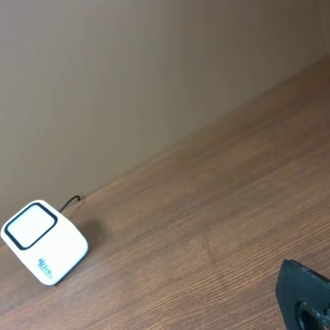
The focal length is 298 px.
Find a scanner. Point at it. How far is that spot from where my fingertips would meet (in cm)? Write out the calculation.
Where the fingertips would meet: pixel (132, 273), depth ≈ 9.5 cm
Scanner: pixel (43, 242), depth ≈ 43.8 cm
Ahead = object depth − fingertip depth = 43.8 − 9.5 = 34.3 cm
Right of the fingertips ≈ -13.3 cm
Down from the fingertips ≈ 8.1 cm
Distance = √(ahead² + right² + down²) = √(34.3² + (-13.3)² + 8.1²) = 37.7 cm
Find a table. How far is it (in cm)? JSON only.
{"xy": [256, 183], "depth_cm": 39.7}
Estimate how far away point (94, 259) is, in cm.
44.1
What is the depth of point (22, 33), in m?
0.517
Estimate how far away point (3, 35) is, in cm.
51.3
